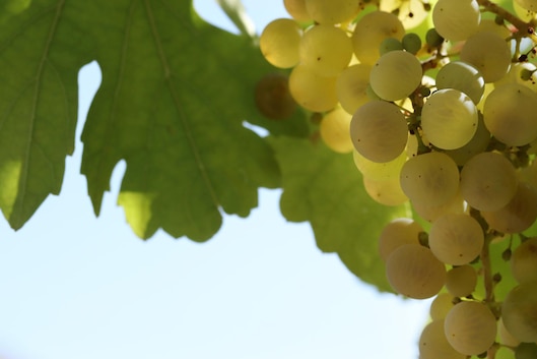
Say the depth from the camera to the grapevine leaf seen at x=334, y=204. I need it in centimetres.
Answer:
Roughly 40.7cm.
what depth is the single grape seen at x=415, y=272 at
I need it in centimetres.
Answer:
About 30.9cm from the camera.
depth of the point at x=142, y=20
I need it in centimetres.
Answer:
Roughly 39.8cm.
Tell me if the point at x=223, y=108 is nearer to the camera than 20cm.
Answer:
No.
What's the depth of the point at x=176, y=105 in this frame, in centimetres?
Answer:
Maybe 40.5cm.
